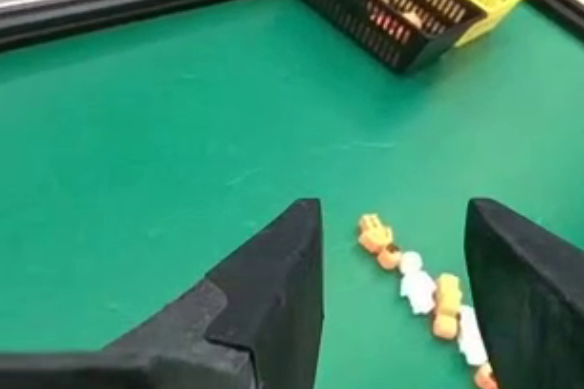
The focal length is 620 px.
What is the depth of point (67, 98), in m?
0.36
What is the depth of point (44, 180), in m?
0.32
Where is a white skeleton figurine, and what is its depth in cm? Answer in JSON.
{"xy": [418, 286], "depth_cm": 35.4}
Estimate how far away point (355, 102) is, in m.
0.47
